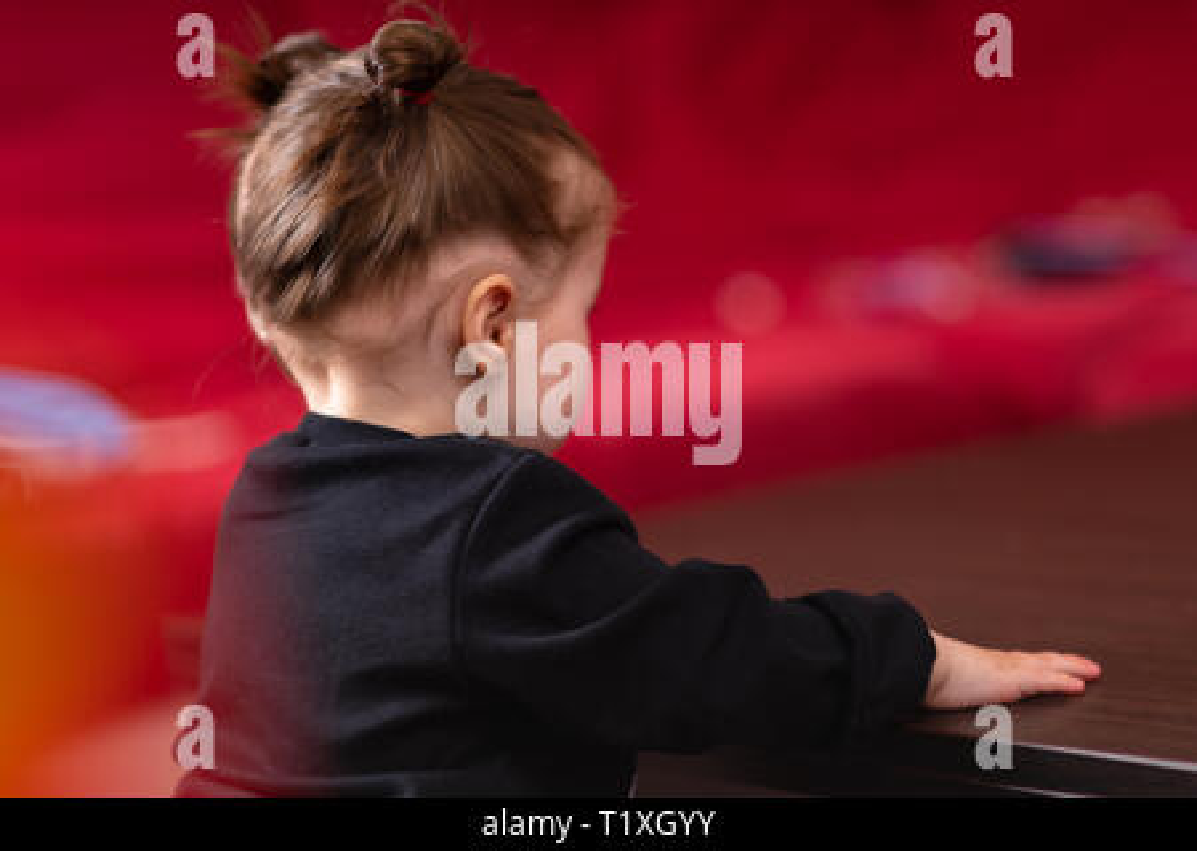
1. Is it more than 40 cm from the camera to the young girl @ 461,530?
yes
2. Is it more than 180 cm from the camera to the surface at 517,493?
no
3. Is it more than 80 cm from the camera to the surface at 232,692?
yes
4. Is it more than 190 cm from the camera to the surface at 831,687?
no
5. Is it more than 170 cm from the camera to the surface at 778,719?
no
